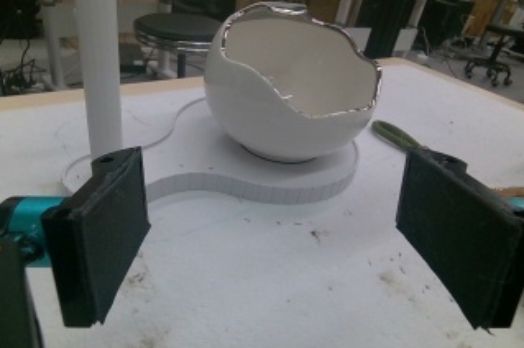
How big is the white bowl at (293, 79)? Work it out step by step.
Physical size ~ 12.4 cm
Edges: (216, 37), (358, 132)
Size in pixels = sqrt((358 - 216)**2 + (132 - 37)**2) = 171 px
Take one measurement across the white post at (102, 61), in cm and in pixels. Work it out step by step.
Physical size ~ 2.0 cm
Edges: (81, 63), (117, 61)
Size in pixels = sqrt((117 - 81)**2 + (63 - 61)**2) = 36 px
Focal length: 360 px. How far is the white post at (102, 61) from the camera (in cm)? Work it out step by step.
Distance from the camera = focal length * physical size / size in pixels = 360 * 2.0 / 36 = 20.0 cm
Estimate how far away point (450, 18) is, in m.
3.48
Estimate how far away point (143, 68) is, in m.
2.16
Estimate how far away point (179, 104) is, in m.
0.37
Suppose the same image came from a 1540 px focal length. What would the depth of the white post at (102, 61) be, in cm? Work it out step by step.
Distance from the camera = focal length * physical size / size in pixels = 1540 * 2.0 / 36 = 85.6 cm
